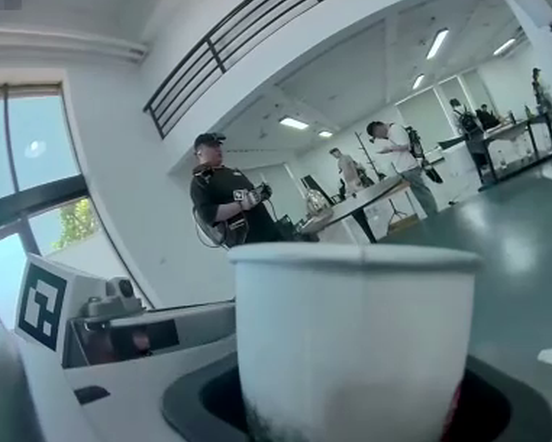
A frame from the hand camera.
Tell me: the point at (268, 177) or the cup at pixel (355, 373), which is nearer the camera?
cup at pixel (355, 373)
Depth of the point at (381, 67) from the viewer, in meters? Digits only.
3.500
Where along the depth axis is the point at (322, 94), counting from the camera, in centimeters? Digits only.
398.1
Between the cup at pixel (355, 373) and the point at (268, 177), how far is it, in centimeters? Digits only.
616.6
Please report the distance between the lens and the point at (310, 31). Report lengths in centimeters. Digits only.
198.4
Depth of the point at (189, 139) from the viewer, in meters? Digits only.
3.098
